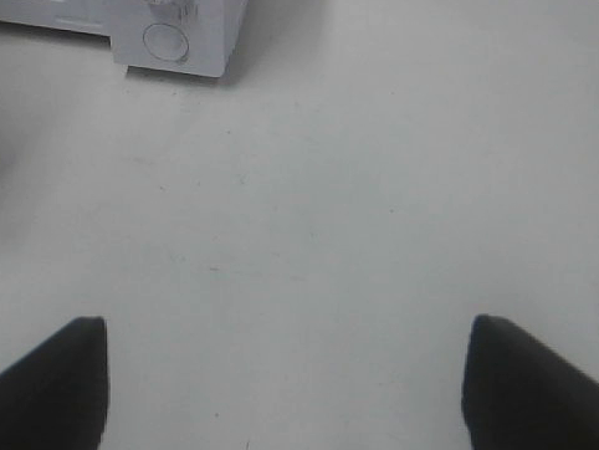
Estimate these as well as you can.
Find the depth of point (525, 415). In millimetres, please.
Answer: 99 mm
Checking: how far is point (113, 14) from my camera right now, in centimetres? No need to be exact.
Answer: 47 cm
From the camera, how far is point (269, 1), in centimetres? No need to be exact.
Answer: 61 cm
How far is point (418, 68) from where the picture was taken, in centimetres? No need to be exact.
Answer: 57 cm
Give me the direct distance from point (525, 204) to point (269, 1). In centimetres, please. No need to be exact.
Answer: 32 cm
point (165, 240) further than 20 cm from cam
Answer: yep
